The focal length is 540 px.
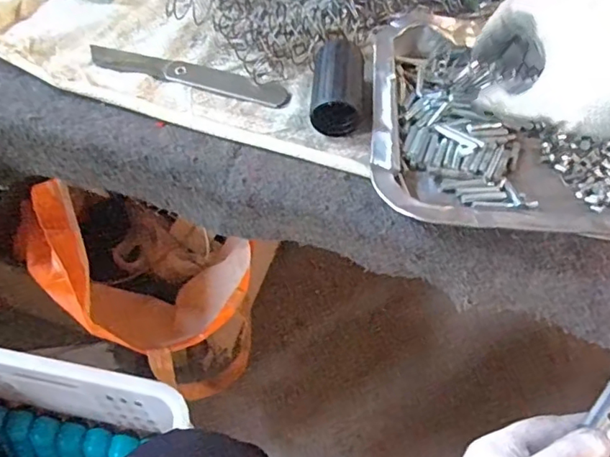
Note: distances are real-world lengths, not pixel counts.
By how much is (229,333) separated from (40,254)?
0.286 m

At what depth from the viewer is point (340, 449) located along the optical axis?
2.723ft

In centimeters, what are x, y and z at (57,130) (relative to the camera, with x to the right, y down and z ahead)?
(-16.5, -6.6, 35.9)

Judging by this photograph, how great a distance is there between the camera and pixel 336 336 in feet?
3.050

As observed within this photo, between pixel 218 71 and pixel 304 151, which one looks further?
pixel 218 71

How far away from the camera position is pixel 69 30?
401 millimetres

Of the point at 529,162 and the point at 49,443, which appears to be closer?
the point at 529,162

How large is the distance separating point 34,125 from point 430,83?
0.273m

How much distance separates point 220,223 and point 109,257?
0.438 meters

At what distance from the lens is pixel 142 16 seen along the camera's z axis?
0.421 m

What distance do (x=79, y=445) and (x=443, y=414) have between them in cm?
53.9

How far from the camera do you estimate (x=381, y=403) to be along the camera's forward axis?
877 millimetres

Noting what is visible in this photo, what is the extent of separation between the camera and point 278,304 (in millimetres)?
930

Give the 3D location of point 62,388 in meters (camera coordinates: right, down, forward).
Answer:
(-0.279, 0.185, 0.621)

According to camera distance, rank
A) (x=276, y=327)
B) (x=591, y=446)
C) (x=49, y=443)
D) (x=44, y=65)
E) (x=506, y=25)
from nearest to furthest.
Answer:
1. (x=591, y=446)
2. (x=506, y=25)
3. (x=44, y=65)
4. (x=49, y=443)
5. (x=276, y=327)

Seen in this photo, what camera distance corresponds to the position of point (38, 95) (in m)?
0.372

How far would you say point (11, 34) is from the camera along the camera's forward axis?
390mm

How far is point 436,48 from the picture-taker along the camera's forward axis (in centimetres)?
38.8

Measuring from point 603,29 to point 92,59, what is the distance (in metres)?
0.334

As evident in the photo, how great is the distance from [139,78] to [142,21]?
69mm

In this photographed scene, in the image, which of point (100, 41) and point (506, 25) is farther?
point (100, 41)

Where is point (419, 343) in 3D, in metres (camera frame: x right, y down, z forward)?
(0.195, 0.196, 0.919)

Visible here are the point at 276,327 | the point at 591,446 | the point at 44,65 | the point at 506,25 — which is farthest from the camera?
the point at 276,327
